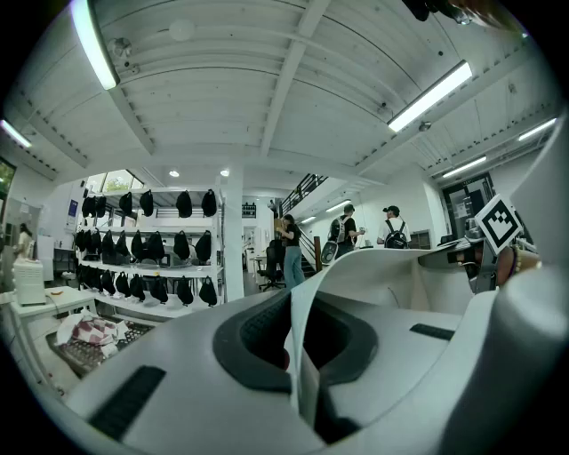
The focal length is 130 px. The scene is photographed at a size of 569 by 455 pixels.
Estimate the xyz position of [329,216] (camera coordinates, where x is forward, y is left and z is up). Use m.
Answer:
(5.285, -1.709, 0.359)

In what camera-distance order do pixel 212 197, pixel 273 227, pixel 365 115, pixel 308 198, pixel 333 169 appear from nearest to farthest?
pixel 212 197
pixel 365 115
pixel 333 169
pixel 273 227
pixel 308 198

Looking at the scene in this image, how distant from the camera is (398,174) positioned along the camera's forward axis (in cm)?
268.3

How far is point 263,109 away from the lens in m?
1.326

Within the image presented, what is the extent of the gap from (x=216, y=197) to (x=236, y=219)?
21.19 inches

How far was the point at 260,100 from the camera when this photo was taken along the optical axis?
121.9cm

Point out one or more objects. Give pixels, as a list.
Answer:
- cloth [91,330]

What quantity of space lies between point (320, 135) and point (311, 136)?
138 mm

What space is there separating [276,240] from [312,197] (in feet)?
7.630

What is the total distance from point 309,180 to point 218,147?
375.0cm

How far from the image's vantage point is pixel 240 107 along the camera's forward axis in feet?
4.181

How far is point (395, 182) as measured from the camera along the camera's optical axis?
9.208ft

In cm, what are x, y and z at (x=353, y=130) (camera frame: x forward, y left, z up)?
(166.7, -100.4, 144.4)

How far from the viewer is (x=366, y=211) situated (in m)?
3.725

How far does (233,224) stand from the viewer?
5.577 ft

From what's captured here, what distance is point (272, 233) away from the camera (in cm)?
376.4

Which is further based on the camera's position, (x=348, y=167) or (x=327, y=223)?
(x=327, y=223)

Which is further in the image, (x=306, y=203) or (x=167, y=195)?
(x=306, y=203)
